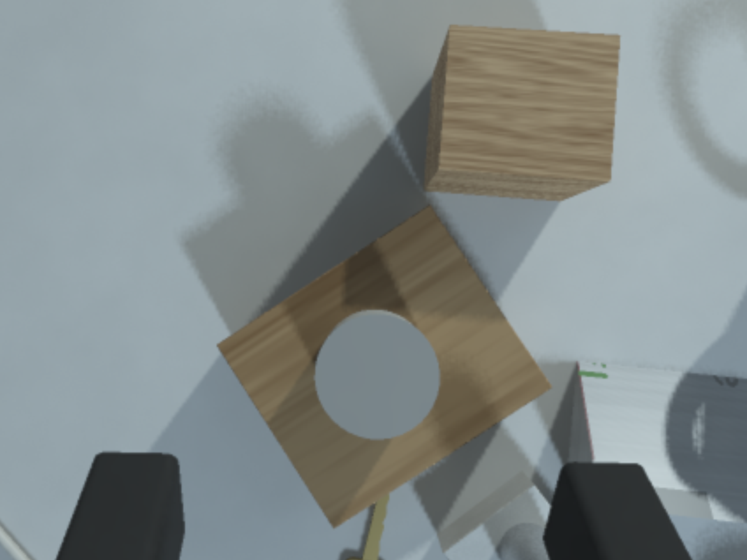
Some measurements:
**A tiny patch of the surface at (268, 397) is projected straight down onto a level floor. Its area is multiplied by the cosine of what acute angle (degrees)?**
0

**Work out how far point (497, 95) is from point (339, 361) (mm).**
105

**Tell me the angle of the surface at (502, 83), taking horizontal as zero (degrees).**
0

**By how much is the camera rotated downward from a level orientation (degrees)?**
89

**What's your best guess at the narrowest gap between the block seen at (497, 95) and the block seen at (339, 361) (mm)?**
9

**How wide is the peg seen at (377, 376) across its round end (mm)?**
41

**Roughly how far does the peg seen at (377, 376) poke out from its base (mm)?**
34

